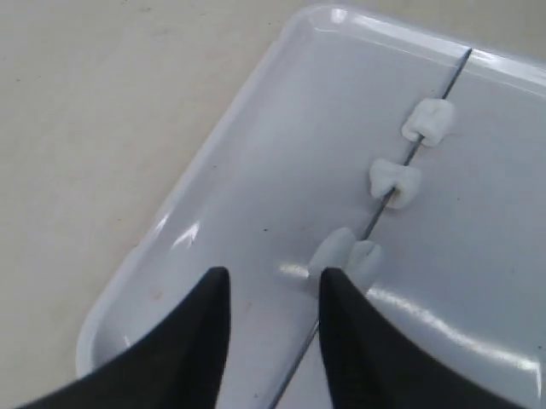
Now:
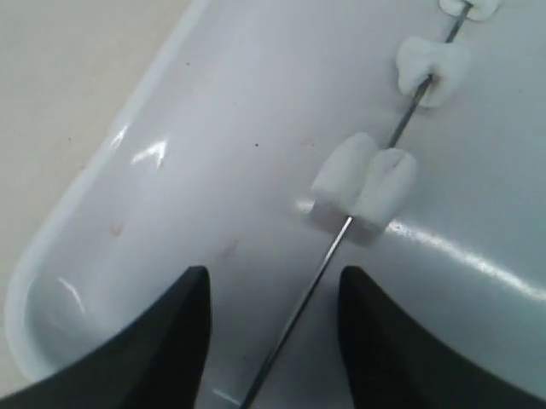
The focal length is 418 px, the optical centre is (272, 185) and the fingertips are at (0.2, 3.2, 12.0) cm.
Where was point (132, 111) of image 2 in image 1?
[173, 201]
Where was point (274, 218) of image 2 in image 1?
[280, 289]
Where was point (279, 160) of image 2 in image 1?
[283, 245]
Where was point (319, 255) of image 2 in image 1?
[313, 317]
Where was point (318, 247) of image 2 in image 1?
[312, 310]
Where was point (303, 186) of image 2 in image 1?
[301, 265]
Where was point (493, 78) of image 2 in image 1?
[438, 192]
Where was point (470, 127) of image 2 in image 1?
[422, 227]
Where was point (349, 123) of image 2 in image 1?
[335, 216]
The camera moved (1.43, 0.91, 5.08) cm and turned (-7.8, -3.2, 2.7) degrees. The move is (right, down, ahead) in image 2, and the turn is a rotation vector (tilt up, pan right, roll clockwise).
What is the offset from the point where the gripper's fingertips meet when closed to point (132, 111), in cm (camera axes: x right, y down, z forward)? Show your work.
In image 1: (173, 201)
Lens distortion: small
Without the rotation = (173, 201) rotated by (7.8, 3.2, -2.7) degrees = (197, 148)
Shift in x = 197 - 132 = 65 px
Pixels from centre = 197 - 272 = -75 px
Depth = (focal length · move right - pixels from centre · move ahead) / shift = (418 · 1.43 - (-75) · 5.08) / 65 = (597.74 - (-381)) / 65 = 978.74 / 65 = 15.1 cm
Right of the camera = (x - centre x) · depth / focal length = (132 - 272) · 15.1 / 418 = -5.1 cm
Down from the camera = (y - centre y) · depth / focal length = (111 - 185) · 15.1 / 418 = -2.7 cm
From the fingertips = (right, down, depth) - fingertips = (-5.1, -2.7, 15.1) - (0.2, 3.2, 12.0) = (-5.3, -5.9, 3.1) cm
Would the fingertips close on that exact spot? no
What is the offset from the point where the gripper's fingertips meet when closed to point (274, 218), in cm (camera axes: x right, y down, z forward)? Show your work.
In image 1: (280, 289)
Lens distortion: small
Without the rotation = (280, 289) rotated by (7.8, 3.2, -2.7) degrees = (306, 229)
Shift in x = 306 - 274 = 32 px
Pixels from centre = 306 - 272 = 34 px
Depth = (focal length · move right - pixels from centre · move ahead) / shift = (418 · 1.43 - 34 · 5.08) / 32 = (597.74 - 172.72) / 32 = 425.02 / 32 = 13.3 cm
Right of the camera = (x - centre x) · depth / focal length = (274 - 272) · 13.3 / 418 = 0.1 cm
Down from the camera = (y - centre y) · depth / focal length = (218 - 185) · 13.3 / 418 = 1.1 cm
From the fingertips = (right, down, depth) - fingertips = (0.1, 1.1, 13.3) - (0.2, 3.2, 12.0) = (-0.1, -2.1, 1.3) cm
Would the fingertips close on that exact spot? no
